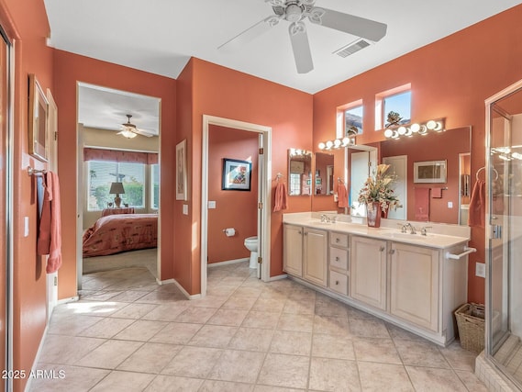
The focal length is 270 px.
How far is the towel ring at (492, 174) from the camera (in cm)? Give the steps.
Endpoints: (475, 174), (499, 174)
Physical span ≈ 19.1 cm
Span in pixels = 499 - 475 = 24 px
Distance from the camera = focal length · physical span / span in pixels = 270 · 19.1 / 24 = 214.9 cm
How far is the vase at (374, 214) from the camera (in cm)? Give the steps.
Endpoints: (374, 201), (374, 227)
Physical span ≈ 30.4 cm
Span in pixels = 227 - 201 = 26 px
Distance from the camera = focal length · physical span / span in pixels = 270 · 30.4 / 26 = 315.7 cm
